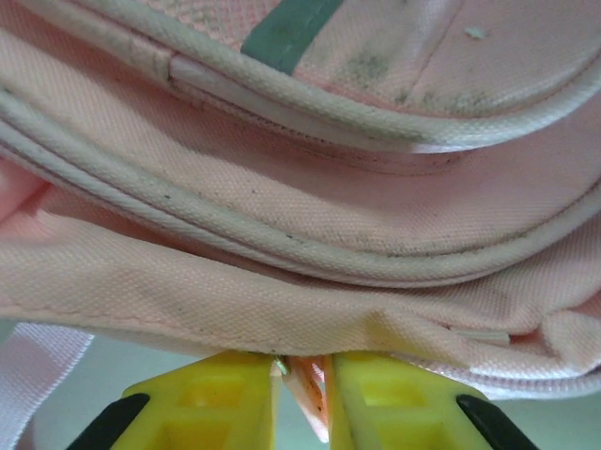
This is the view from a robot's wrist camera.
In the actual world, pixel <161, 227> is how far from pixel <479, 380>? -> 73 millimeters
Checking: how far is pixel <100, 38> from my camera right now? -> 67 millimeters
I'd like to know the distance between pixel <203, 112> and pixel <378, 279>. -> 50 millimeters
